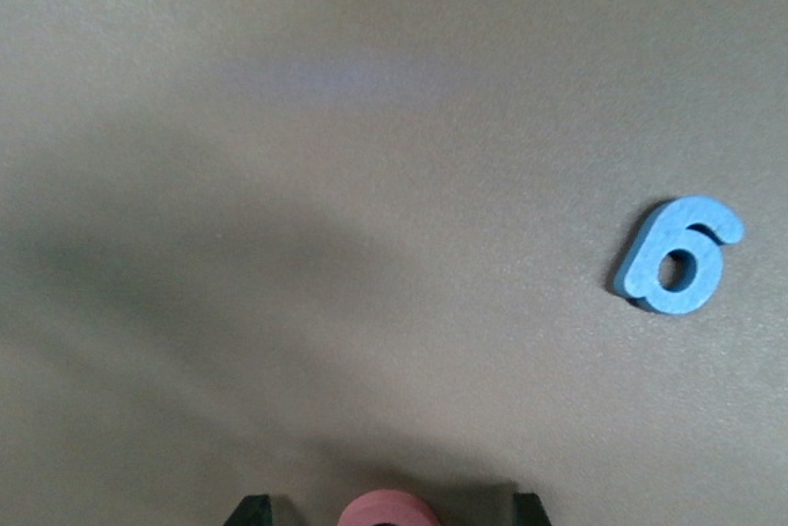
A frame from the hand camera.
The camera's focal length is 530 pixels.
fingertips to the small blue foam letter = 0.12 m.
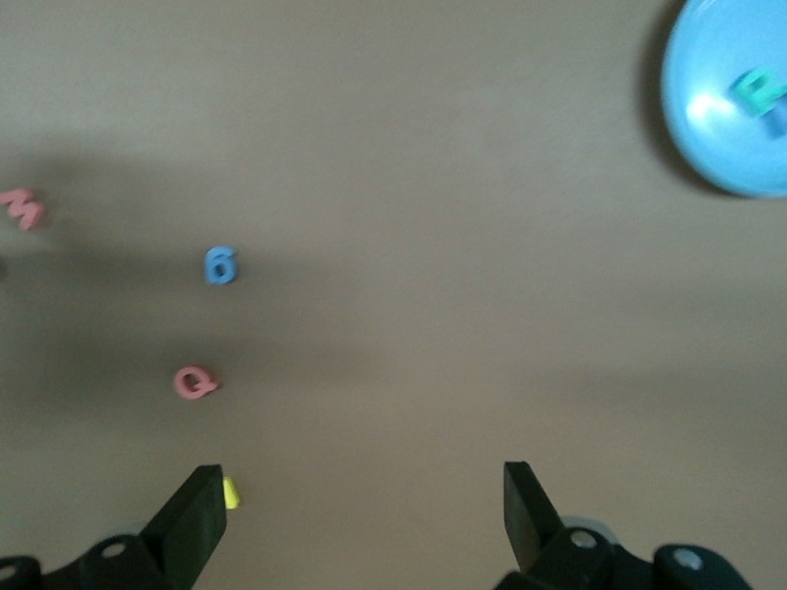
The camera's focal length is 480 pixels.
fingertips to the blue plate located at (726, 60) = 0.43 m.
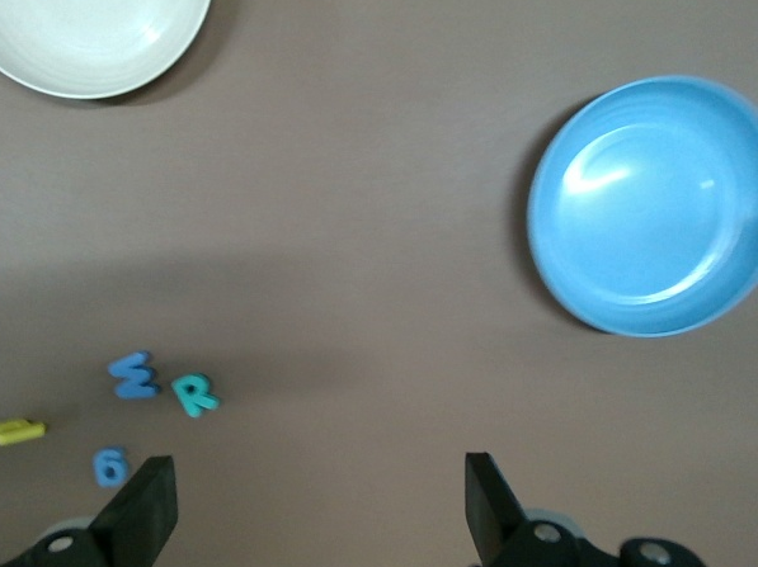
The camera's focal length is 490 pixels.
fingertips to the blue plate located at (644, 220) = 0.35 m.
